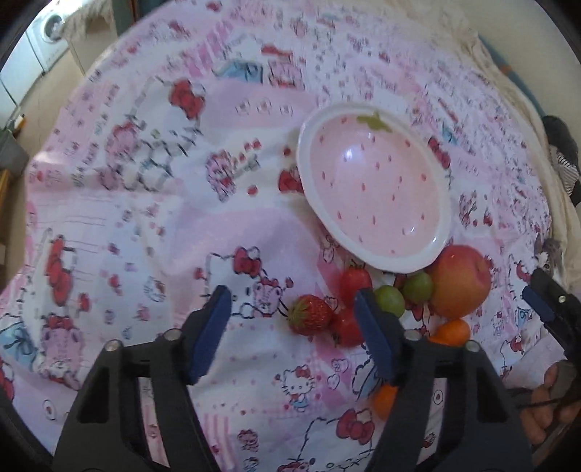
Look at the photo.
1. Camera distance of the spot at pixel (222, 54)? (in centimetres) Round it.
approx. 20 cm
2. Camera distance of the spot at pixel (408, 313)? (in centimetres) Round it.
approx. 19 cm
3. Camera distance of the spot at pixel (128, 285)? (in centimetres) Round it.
approx. 13 cm
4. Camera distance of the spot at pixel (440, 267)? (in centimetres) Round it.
approx. 19 cm
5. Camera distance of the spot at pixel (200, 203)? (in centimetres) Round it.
approx. 17 cm
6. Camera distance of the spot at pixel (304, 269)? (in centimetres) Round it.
approx. 18 cm
